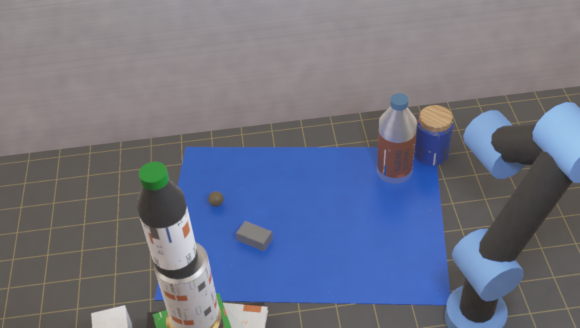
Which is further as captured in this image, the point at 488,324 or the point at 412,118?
the point at 412,118

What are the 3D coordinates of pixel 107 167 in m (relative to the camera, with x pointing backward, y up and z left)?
(-1.476, -0.007, 0.350)

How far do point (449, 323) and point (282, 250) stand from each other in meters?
0.308

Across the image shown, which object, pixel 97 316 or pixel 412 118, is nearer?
pixel 97 316

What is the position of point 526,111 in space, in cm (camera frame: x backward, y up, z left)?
(-152.4, 10.5, -47.0)

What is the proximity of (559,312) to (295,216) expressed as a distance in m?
0.467

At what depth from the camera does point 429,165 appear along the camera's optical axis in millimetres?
1426

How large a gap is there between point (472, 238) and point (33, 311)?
2.348ft

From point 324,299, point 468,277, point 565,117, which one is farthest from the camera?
point 324,299

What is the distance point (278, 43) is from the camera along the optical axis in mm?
1686

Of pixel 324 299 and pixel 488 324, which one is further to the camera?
pixel 324 299

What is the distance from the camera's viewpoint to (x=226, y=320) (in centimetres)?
114.2

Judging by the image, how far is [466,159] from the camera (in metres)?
1.443

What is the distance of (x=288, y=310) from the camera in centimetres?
123.7

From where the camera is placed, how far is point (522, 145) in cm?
103.2

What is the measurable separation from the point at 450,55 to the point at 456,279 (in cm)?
68.0

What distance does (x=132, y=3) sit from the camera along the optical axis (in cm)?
156.7

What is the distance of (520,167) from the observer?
1.134m

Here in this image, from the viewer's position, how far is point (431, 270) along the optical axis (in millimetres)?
1273

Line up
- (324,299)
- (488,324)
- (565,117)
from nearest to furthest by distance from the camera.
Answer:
1. (565,117)
2. (488,324)
3. (324,299)

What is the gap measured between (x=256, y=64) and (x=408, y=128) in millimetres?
517

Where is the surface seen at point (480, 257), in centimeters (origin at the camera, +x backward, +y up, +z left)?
(-107.0, -13.1, -26.6)

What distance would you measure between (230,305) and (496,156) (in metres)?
0.460
